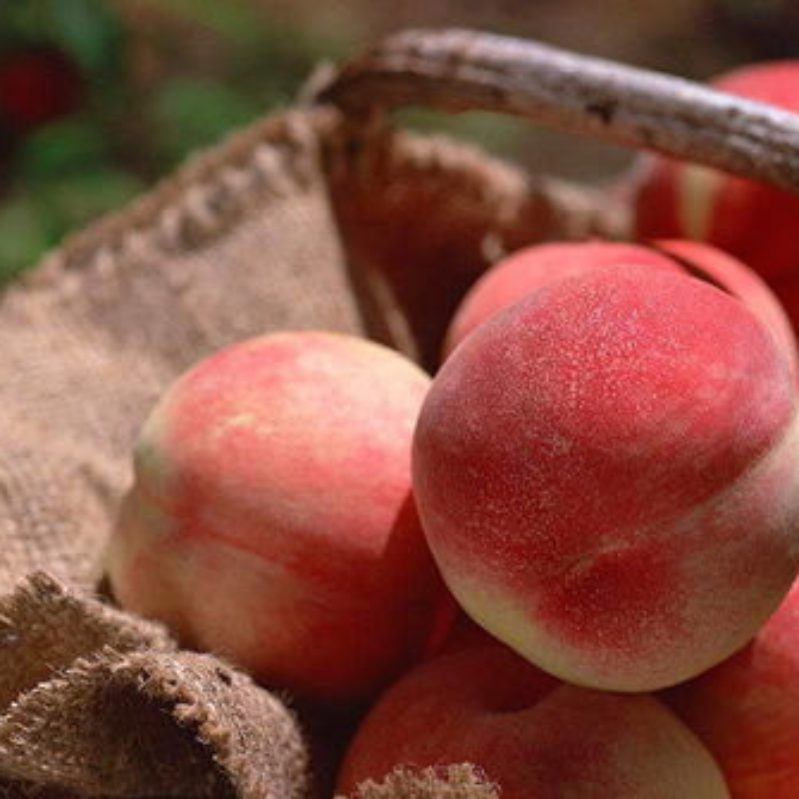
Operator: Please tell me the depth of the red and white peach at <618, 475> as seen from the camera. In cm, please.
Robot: about 35.8 cm
